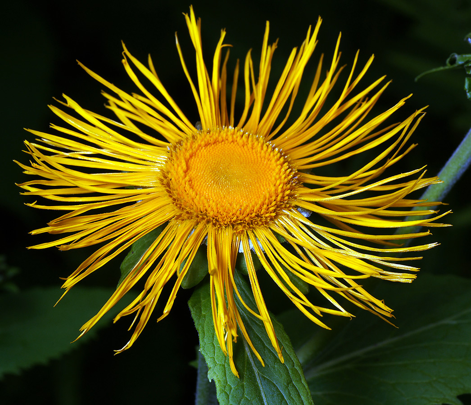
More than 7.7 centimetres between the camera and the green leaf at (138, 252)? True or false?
True
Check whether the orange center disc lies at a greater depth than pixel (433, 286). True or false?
False
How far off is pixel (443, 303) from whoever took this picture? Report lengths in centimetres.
17.3 centimetres
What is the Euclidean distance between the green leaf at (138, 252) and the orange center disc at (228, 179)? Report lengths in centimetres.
2.3 centimetres
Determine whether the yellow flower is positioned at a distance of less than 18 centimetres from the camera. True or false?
True
